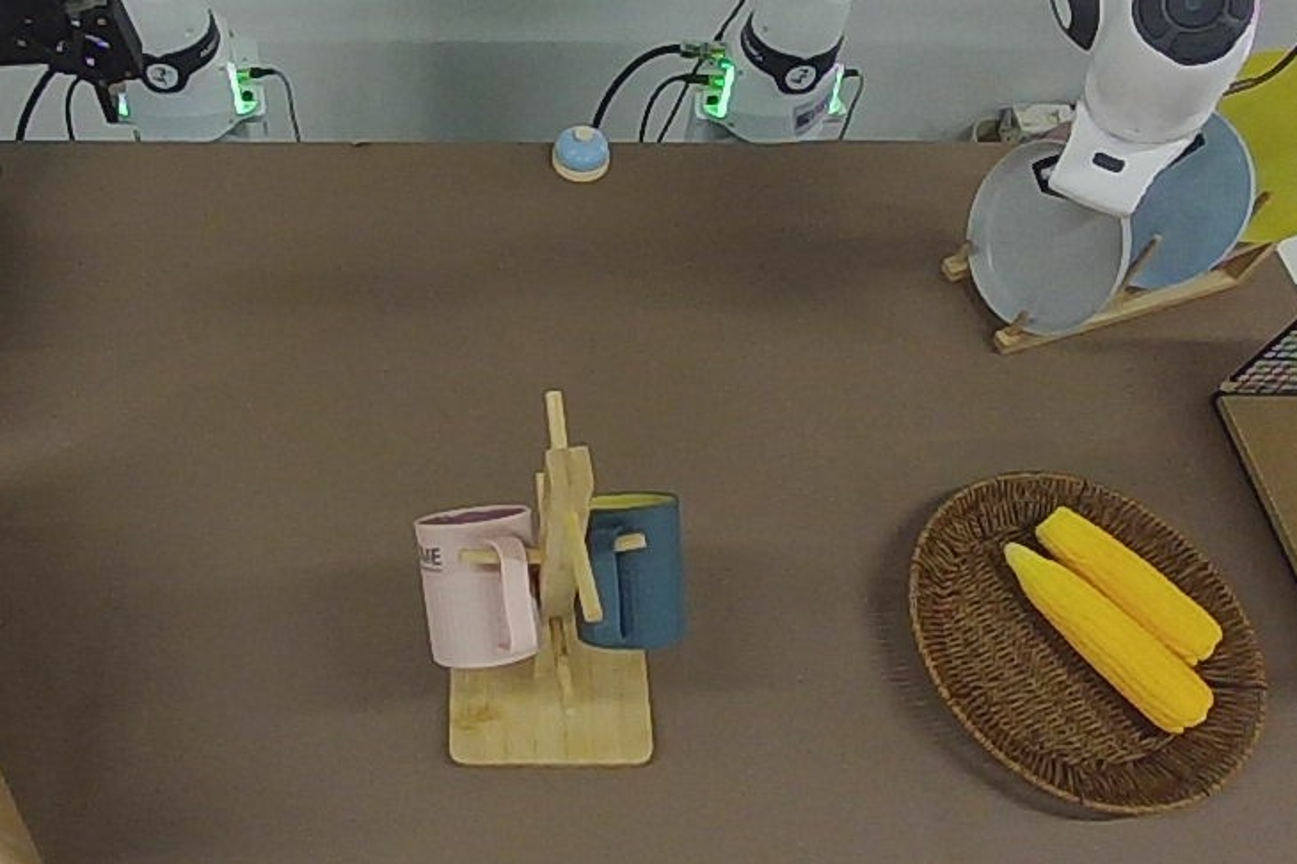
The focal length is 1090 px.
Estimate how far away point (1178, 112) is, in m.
0.753
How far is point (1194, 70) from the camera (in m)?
0.703
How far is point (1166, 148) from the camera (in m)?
0.810
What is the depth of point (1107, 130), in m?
0.818
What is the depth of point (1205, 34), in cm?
69.0
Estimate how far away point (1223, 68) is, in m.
0.704
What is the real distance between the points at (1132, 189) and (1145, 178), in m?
0.011
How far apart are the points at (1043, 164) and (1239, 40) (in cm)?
26.5
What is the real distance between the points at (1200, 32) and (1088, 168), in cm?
15.7
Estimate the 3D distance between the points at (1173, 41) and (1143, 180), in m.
0.150
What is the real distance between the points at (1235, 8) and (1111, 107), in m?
0.115
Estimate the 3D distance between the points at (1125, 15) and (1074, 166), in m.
0.150
